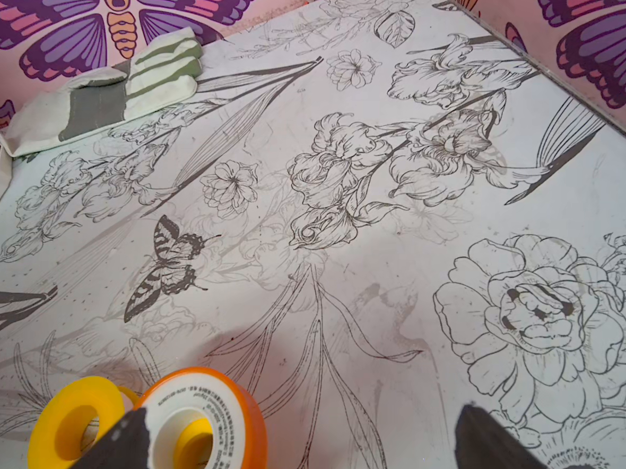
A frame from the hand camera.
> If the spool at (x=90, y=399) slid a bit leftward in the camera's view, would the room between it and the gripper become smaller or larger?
Larger.
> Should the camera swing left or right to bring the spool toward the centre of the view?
Left.
